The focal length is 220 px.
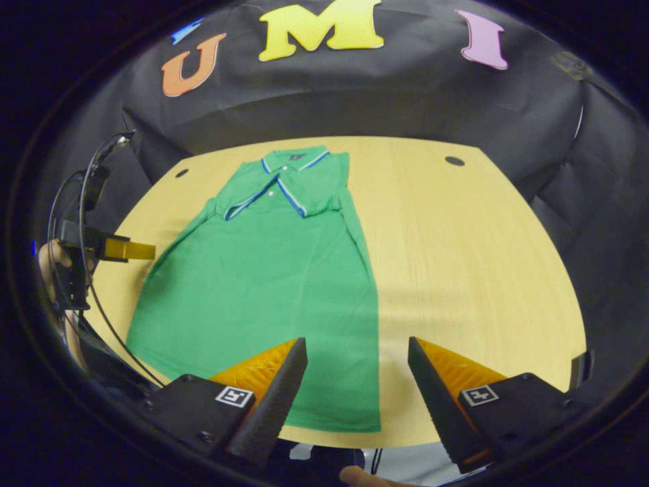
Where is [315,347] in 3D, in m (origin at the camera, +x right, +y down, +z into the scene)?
(-0.014, 0.126, 0.208)

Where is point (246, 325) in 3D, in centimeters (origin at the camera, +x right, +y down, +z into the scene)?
(-9.8, 11.1, 23.4)

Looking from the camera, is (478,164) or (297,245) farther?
(478,164)

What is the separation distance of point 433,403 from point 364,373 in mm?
128

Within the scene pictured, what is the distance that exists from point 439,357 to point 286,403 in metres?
0.093

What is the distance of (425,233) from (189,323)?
0.374 m

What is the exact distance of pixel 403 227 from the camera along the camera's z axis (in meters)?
0.307

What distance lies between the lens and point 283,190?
0.406 metres

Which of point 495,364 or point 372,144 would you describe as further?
point 372,144

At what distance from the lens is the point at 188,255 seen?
32.5 cm

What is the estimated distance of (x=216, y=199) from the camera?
1.380 feet

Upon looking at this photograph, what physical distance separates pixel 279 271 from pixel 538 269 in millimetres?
395

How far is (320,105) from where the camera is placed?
510 mm

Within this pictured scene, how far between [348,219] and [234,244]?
18.7 cm

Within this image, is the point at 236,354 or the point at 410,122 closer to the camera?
the point at 236,354

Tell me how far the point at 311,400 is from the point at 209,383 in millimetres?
151

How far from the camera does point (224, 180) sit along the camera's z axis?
0.492 meters

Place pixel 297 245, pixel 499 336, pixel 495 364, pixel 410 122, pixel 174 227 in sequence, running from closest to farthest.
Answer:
pixel 495 364 → pixel 499 336 → pixel 297 245 → pixel 174 227 → pixel 410 122

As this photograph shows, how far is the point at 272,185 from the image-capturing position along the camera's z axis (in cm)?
43.0

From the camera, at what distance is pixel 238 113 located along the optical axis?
55.4 centimetres

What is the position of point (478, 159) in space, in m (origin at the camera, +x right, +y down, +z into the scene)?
(0.425, -0.282, 0.455)

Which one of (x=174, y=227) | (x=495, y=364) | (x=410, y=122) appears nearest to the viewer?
(x=495, y=364)

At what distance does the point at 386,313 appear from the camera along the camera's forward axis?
223 mm
